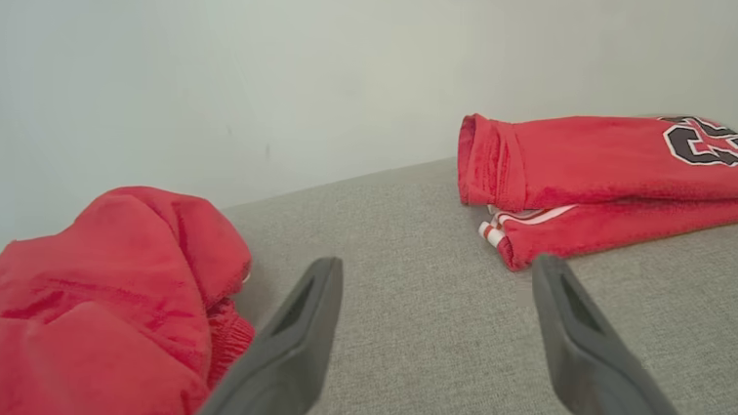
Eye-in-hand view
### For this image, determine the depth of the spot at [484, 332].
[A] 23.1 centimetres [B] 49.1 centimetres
[A]

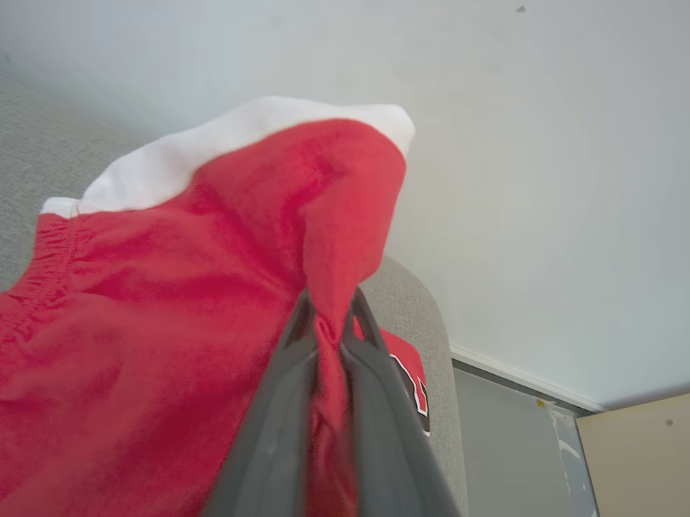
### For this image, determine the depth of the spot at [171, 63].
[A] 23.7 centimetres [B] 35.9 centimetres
[B]

